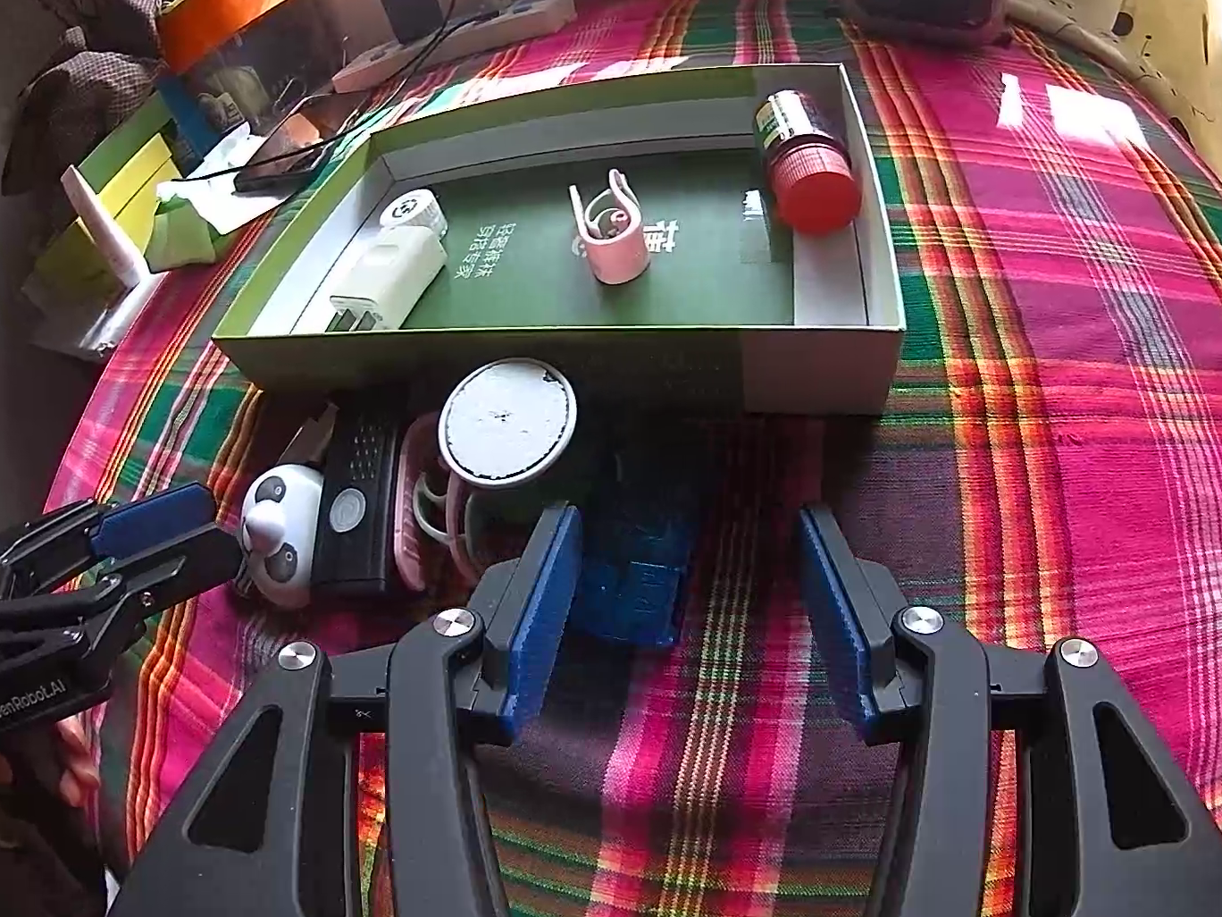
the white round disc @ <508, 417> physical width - 3 centimetres
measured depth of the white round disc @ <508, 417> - 12 centimetres
